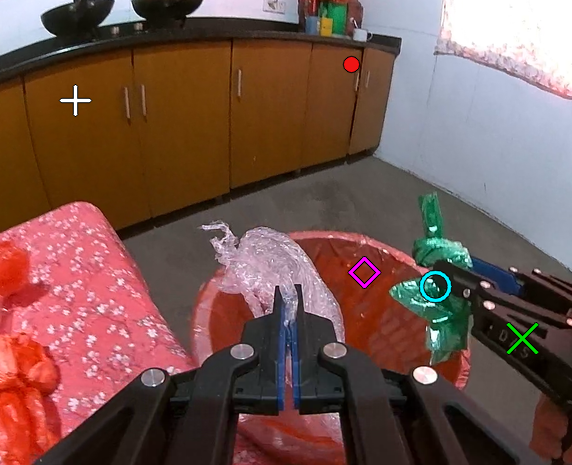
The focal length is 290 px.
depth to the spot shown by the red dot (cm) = 130.8
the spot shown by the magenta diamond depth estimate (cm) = 37.6
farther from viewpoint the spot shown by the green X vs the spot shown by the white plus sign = spot shown by the white plus sign
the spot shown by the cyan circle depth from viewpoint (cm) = 17.9
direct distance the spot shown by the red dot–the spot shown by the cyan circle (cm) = 148.0
